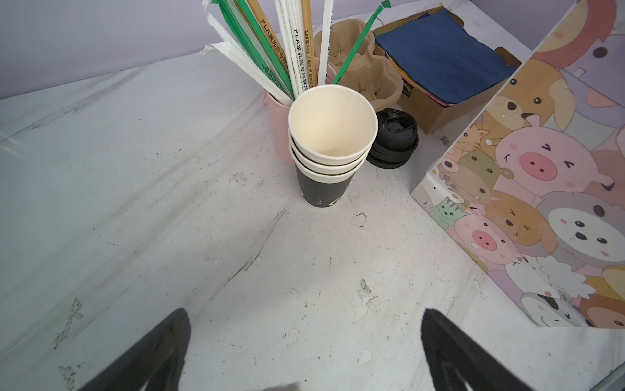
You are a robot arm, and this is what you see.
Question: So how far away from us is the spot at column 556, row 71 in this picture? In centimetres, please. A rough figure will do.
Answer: about 16 centimetres

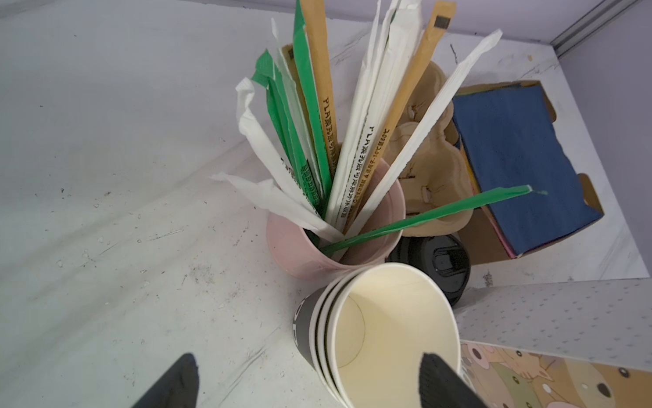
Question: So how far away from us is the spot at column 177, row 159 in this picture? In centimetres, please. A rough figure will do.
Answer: about 30 centimetres

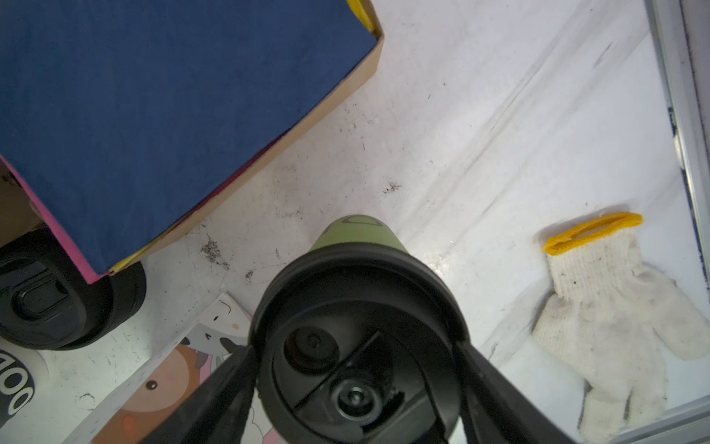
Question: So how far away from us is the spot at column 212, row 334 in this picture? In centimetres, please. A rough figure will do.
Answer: about 18 centimetres

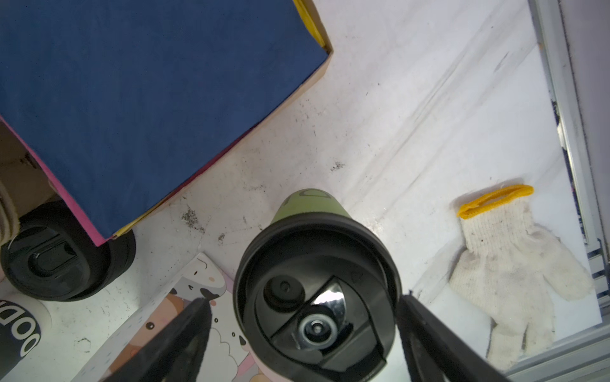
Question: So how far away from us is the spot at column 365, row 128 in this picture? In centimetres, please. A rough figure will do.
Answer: about 20 centimetres

